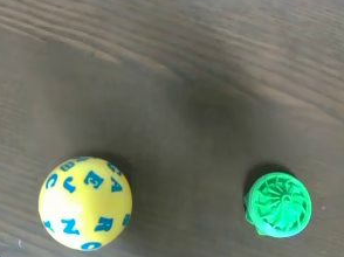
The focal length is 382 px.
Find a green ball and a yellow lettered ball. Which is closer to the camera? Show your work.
Green ball: at (278, 204), depth ≈ 30.1 cm
Yellow lettered ball: at (86, 203), depth ≈ 24.8 cm
Compare the depths: 24.8 < 30.1
Closer: yellow lettered ball
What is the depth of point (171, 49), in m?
0.367
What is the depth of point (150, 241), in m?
0.306
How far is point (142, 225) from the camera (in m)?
0.310
